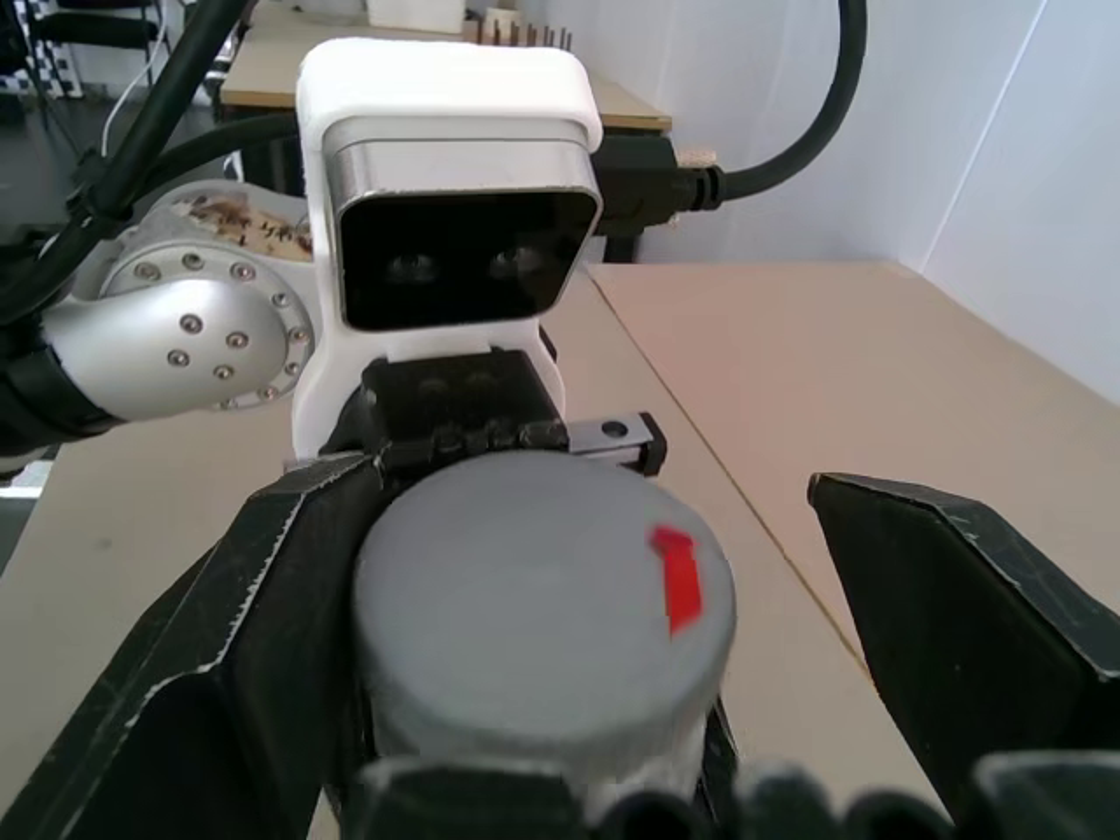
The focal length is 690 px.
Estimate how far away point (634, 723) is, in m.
0.072
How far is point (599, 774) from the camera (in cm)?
7.4
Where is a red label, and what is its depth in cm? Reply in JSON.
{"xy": [671, 543], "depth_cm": 9.1}
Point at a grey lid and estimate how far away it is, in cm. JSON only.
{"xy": [511, 620], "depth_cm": 7.9}
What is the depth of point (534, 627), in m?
0.079
